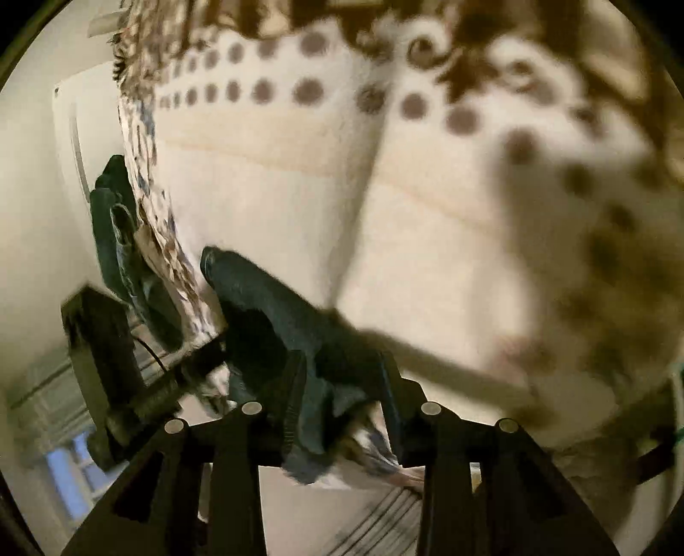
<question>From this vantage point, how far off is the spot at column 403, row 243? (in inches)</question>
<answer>3.3</answer>
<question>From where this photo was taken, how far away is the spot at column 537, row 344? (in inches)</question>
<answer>2.6</answer>
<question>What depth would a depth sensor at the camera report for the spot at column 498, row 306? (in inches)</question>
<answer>2.9</answer>
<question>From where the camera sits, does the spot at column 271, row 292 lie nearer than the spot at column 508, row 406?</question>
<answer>Nope.</answer>
